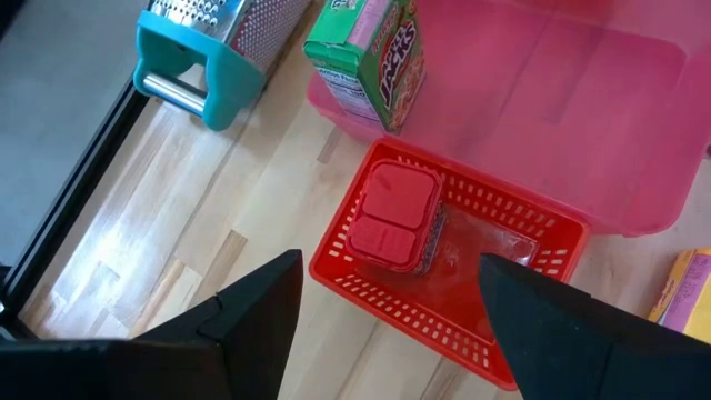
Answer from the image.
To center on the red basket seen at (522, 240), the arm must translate right.
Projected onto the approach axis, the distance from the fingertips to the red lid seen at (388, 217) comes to 10.8 centimeters.
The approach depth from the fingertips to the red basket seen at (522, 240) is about 15.1 centimeters.
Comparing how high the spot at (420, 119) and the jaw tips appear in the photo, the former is higher.
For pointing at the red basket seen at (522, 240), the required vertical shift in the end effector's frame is down.
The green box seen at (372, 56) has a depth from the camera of 22.3 centimeters.
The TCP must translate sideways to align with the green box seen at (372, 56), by 0.2 centimeters to the left.
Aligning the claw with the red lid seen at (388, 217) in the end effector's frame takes 0.8 centimeters to the right and 2.8 centimeters down.
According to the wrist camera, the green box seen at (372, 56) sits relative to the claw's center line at 6.5 centimeters up.
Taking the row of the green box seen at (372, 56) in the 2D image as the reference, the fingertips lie below it.
